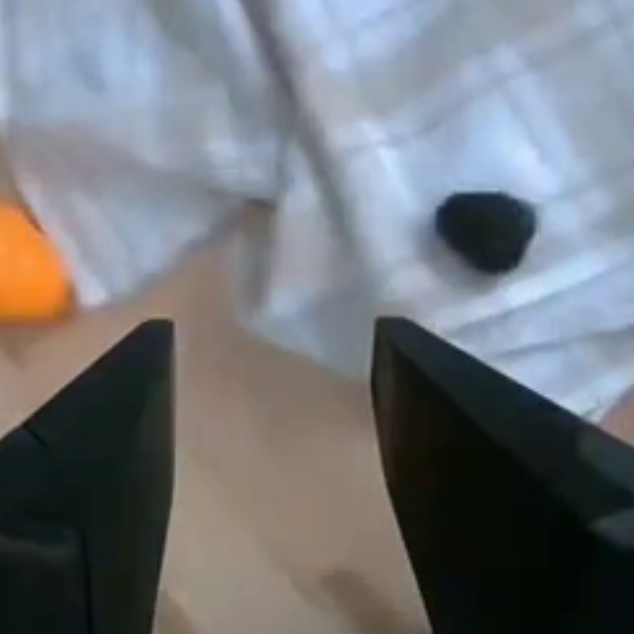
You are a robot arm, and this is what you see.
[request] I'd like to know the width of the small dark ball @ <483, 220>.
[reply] 2.5 cm
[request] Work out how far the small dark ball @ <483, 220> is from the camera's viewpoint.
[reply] 23.6 cm
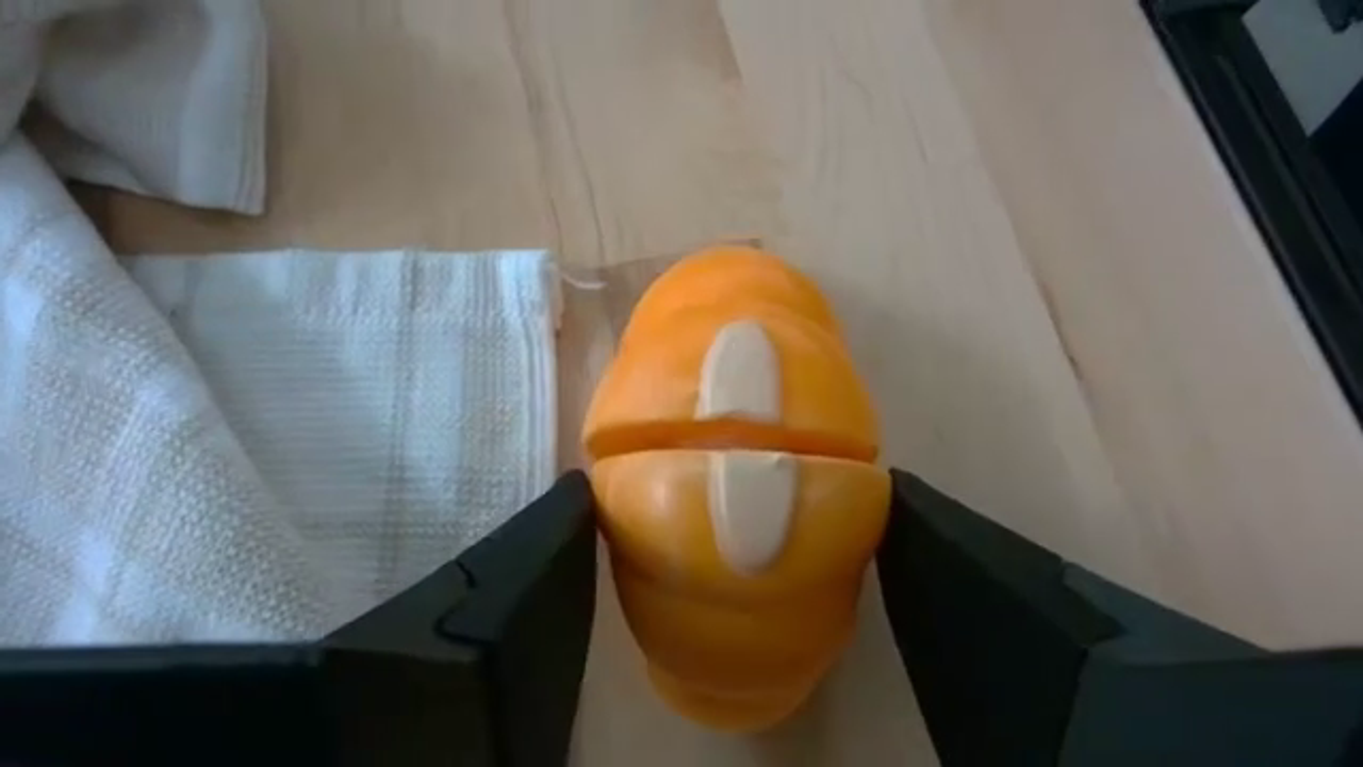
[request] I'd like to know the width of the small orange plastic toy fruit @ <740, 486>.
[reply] 3.9 cm
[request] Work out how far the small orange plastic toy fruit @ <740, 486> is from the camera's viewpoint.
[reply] 8.6 cm
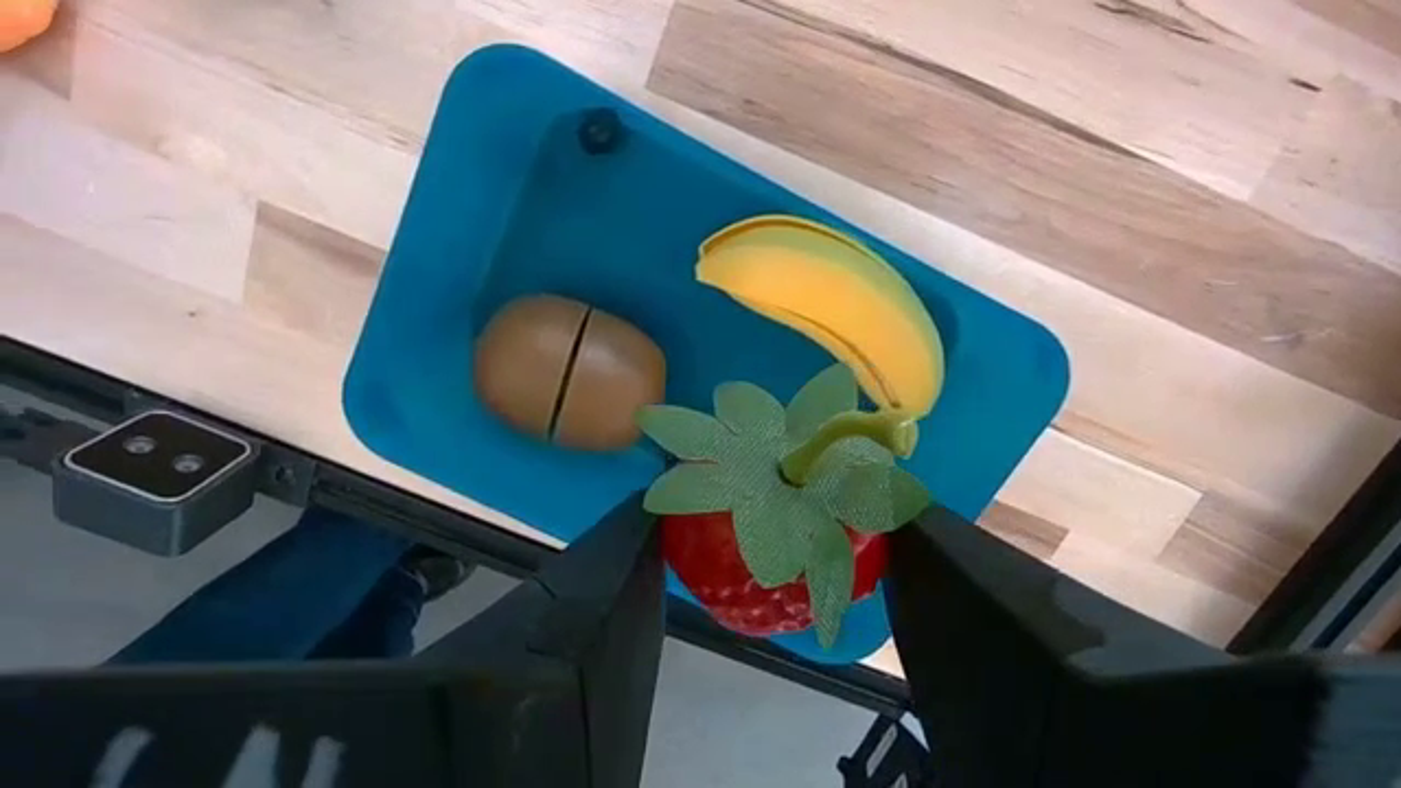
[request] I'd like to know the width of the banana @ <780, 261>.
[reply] 3.3 cm
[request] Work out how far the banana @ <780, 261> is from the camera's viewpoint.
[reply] 22.2 cm
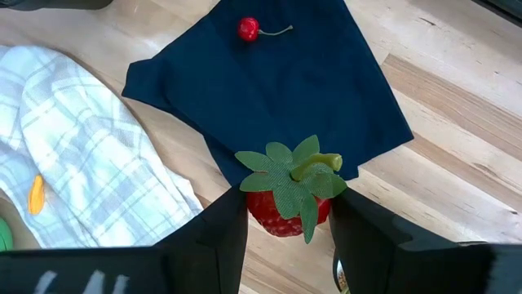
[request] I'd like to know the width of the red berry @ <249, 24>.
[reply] 2.0 cm
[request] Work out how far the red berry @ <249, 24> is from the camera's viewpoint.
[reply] 25.6 cm
